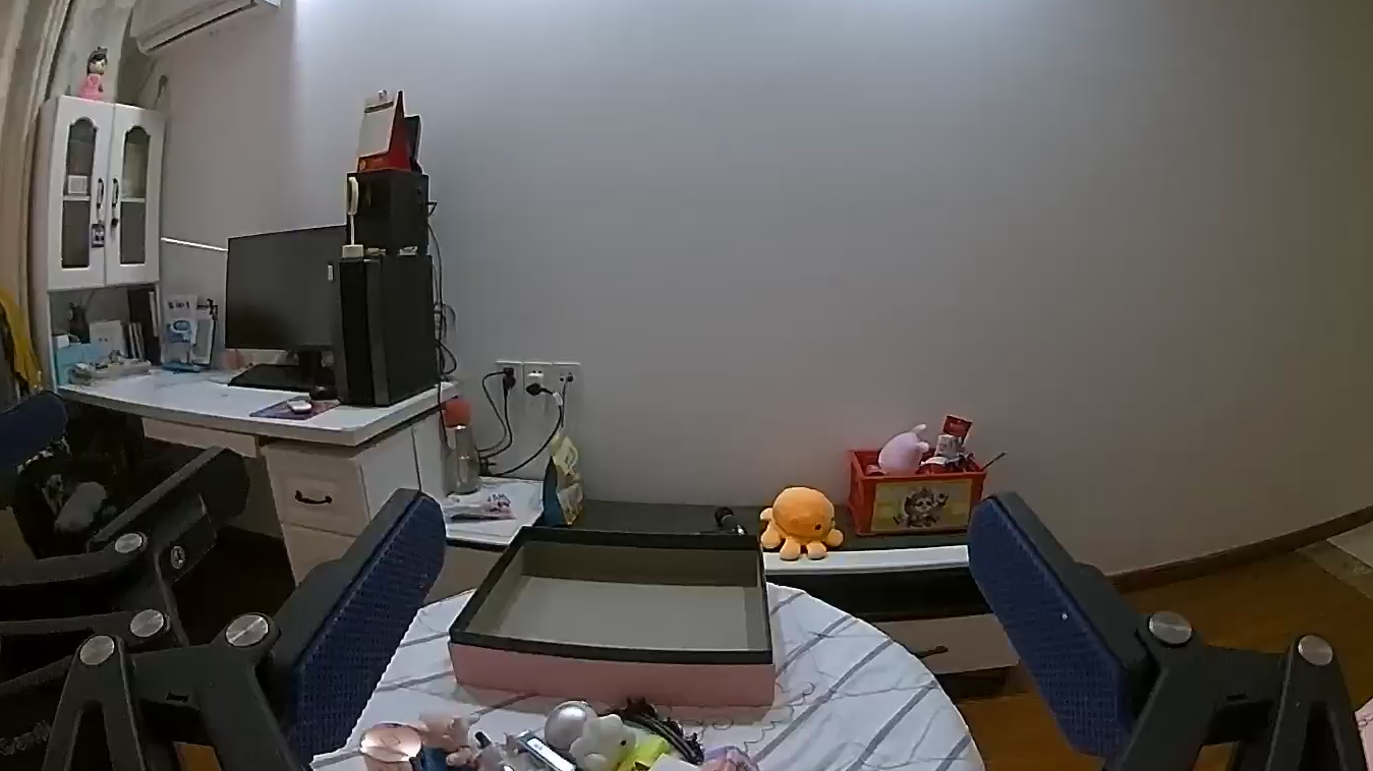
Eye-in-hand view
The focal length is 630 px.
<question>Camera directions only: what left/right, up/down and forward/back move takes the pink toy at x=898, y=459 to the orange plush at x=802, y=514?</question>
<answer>Left 25.9 cm; down 9.8 cm; back 10.7 cm.</answer>
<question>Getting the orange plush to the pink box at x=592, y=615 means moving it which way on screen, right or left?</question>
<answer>Left.</answer>
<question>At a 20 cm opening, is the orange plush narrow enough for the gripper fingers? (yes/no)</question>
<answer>Yes.</answer>
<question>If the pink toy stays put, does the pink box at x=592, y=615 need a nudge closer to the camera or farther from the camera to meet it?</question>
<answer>Farther.</answer>
